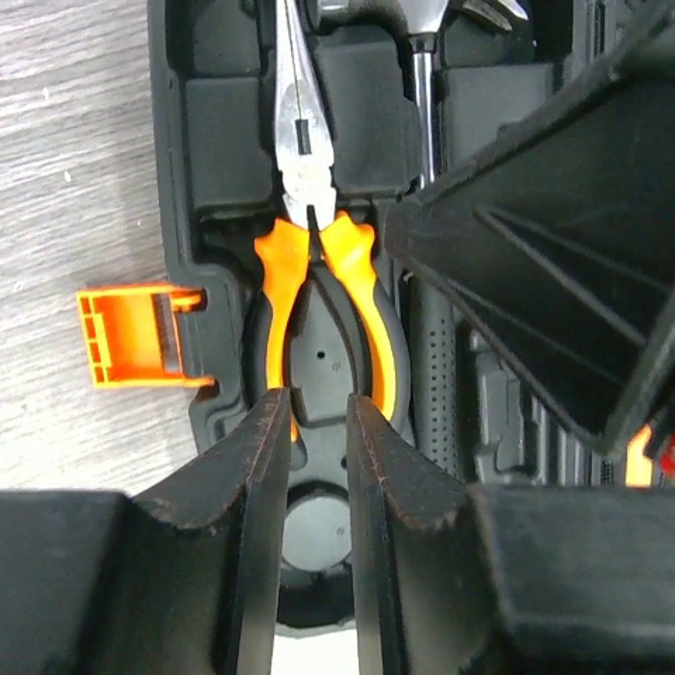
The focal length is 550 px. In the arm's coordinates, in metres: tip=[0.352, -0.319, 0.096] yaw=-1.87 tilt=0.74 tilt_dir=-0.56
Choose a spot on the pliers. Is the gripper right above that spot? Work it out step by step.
Pliers: at (303, 141)
Going straight down, the gripper lands at: (286, 365)
Gap right in the image ≈ 0.004 m
Gap up in the image ≈ 0.075 m
Image right, in the arm's axes = (cos(yaw), sin(yaw)) = (cos(-1.87), sin(-1.87)) = (-0.295, -0.956)
Image up, in the arm's axes = (-sin(yaw), cos(yaw)) = (0.956, -0.295)
Move = gap right * image right + gap up * image up = 0.004 * (-0.295, -0.956) + 0.075 * (0.956, -0.295) = (0.071, -0.026) m
Target = tip + move = (0.352, -0.319) + (0.071, -0.026) = (0.423, -0.345) m
Distance to move = sqrt(0.071^2 + (-0.026)^2) = 0.076 m
Lined up (within 0.02 m)? 0.076 >= 0.02, so no
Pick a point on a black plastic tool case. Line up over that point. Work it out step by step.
Black plastic tool case: at (213, 45)
Going straight down, the gripper lands at: (286, 365)
Gap right in the image ≈ -0.023 m
Gap up in the image ≈ 0.107 m
Image right, in the arm's axes = (cos(yaw), sin(yaw)) = (cos(-1.87), sin(-1.87)) = (-0.295, -0.956)
Image up, in the arm's axes = (-sin(yaw), cos(yaw)) = (0.956, -0.295)
Move = gap right * image right + gap up * image up = -0.023 * (-0.295, -0.956) + 0.107 * (0.956, -0.295) = (0.109, -0.010) m
Target = tip + move = (0.352, -0.319) + (0.109, -0.010) = (0.461, -0.329) m
Distance to move = sqrt(0.109^2 + (-0.010)^2) = 0.109 m
Already lined up (within 0.02 m)? 0.109 >= 0.02, so no
